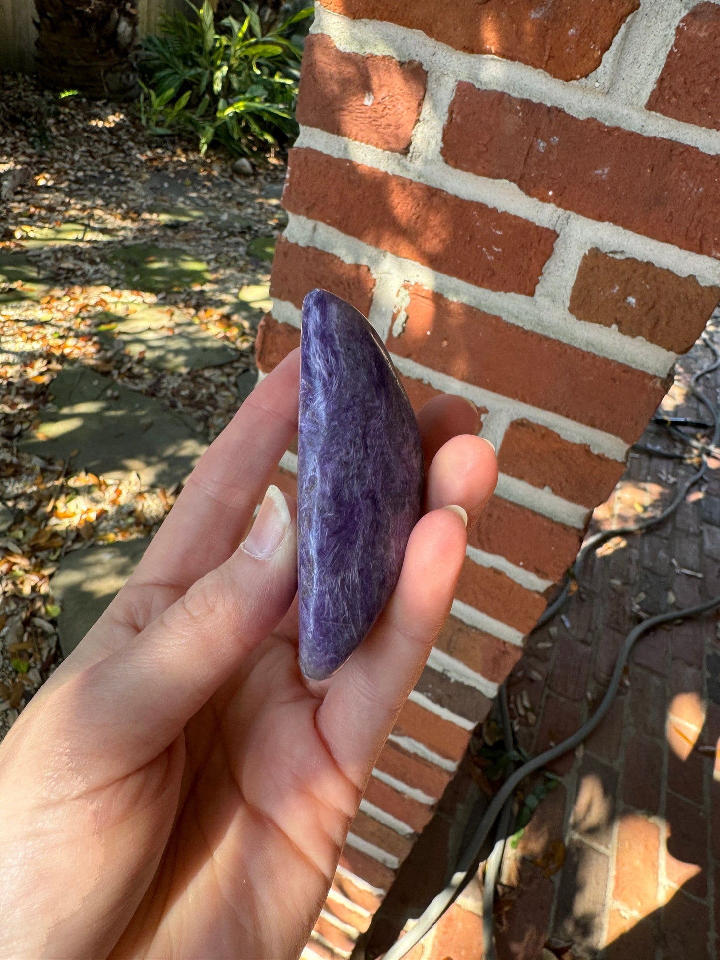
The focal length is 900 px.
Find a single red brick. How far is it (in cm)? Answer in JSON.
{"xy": [525, 366], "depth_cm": 61.4}
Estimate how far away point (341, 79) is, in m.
0.585
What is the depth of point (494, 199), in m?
0.574
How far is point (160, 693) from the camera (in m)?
0.504
